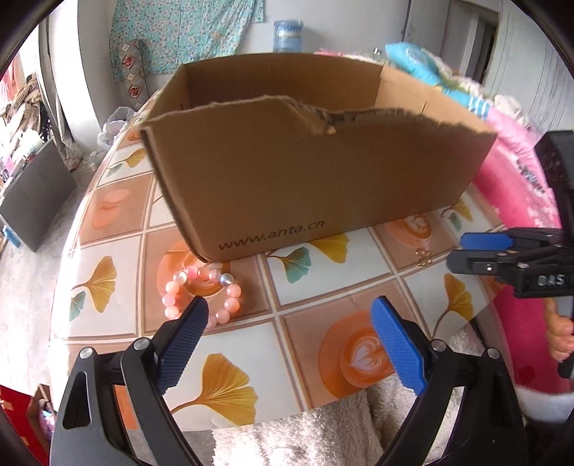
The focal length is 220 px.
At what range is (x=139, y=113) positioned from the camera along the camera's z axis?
346 mm

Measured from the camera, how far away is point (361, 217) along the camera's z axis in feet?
0.543

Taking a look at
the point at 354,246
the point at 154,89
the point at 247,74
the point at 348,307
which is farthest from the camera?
the point at 154,89

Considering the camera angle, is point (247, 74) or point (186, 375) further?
point (247, 74)

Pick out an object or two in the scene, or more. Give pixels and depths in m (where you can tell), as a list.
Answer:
- open cardboard box (305, 179): 0.114 m
- pink bead bracelet (201, 292)
- table (305, 323): 0.134 m

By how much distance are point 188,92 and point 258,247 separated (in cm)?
21.2

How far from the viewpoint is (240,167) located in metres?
0.094

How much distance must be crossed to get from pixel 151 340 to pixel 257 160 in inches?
3.48

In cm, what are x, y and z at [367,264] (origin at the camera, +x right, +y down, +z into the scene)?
(6.2, 1.8, 16.2)

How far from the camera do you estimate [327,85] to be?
10.01 inches

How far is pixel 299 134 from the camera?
0.088 m

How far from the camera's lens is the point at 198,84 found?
20.2 cm

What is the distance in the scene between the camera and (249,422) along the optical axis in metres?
0.096

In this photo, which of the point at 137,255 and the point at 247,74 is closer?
the point at 137,255

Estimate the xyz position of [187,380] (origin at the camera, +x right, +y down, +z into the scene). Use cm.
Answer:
(-6.1, 8.5, 10.5)

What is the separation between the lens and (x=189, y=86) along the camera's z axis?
0.655 feet

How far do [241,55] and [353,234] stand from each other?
24.5 centimetres

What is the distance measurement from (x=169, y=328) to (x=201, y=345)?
0.169 feet
